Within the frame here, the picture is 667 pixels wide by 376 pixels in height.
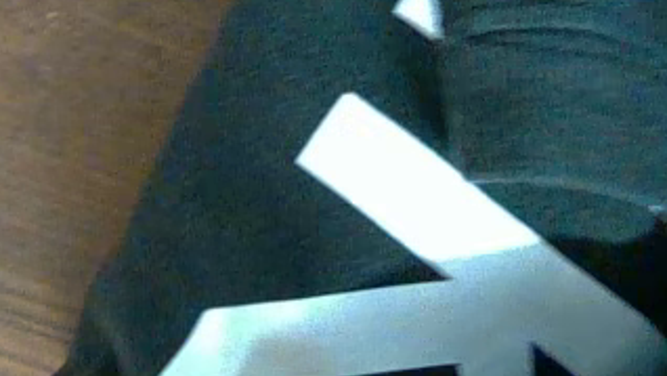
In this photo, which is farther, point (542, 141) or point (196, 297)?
point (196, 297)

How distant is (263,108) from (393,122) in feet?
0.076

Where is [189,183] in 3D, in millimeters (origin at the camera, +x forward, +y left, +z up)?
(128, 28, 1)

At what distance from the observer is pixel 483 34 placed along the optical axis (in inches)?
4.13

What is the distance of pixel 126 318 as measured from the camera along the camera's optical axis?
129 millimetres

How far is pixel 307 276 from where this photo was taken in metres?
0.121

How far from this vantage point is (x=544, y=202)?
0.403 feet

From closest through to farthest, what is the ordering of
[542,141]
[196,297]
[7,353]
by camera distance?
1. [542,141]
2. [196,297]
3. [7,353]

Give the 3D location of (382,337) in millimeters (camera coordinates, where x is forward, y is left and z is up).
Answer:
(121, -8, -26)

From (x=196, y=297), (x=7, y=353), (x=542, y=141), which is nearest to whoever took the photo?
(x=542, y=141)

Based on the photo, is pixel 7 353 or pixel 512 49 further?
pixel 7 353

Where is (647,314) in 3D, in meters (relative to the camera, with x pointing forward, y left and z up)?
(0.128, -0.054, -0.022)

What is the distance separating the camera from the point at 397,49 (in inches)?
4.76

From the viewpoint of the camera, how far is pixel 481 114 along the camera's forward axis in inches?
4.18

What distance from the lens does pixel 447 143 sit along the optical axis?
121 millimetres

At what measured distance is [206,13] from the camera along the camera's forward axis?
6.61 inches

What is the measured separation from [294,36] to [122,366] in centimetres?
7.1

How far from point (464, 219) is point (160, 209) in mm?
57

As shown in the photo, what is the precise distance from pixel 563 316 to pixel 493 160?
0.036m

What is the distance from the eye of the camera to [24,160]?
16.3 centimetres

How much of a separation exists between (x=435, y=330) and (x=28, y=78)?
0.374 ft

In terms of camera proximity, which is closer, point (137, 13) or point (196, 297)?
point (196, 297)

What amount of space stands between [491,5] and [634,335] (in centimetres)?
6.4
